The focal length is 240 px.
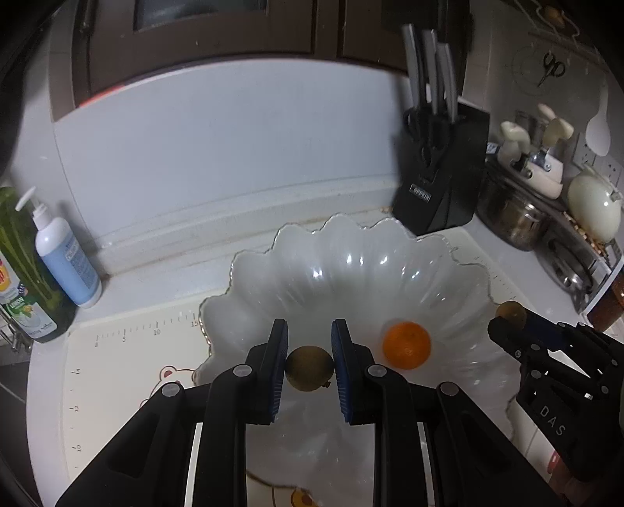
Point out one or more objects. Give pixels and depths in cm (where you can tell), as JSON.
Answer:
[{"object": "green bottle", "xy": [23, 273]}, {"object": "black knife block", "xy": [443, 176], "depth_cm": 29.6}, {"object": "blue pump bottle", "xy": [66, 261]}, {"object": "white kettle", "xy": [595, 209]}, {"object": "clear scalloped glass bowl", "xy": [351, 265]}, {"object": "orange", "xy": [406, 344], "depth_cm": 18.6}]

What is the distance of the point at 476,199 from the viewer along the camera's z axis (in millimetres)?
361

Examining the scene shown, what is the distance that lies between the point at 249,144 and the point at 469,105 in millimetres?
338

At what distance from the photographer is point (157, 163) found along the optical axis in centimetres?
23.5

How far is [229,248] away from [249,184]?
0.313ft

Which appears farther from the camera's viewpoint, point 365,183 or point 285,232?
point 365,183

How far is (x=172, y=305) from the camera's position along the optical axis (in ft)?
0.83

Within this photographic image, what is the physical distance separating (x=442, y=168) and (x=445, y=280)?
169mm

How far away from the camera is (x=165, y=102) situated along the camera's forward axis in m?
0.19

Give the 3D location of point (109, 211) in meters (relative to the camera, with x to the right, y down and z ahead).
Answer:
(-0.272, -0.073, 0.236)

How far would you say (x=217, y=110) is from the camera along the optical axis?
0.23 m

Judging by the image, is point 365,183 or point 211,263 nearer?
point 211,263

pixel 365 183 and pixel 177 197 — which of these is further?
pixel 365 183

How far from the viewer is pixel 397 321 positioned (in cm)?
24.5

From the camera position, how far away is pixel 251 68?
0.21m

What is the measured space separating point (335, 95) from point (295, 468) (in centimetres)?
41.8

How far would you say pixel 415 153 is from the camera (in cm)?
31.4

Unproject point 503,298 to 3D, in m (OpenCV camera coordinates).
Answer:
(0.297, 0.051, 0.276)
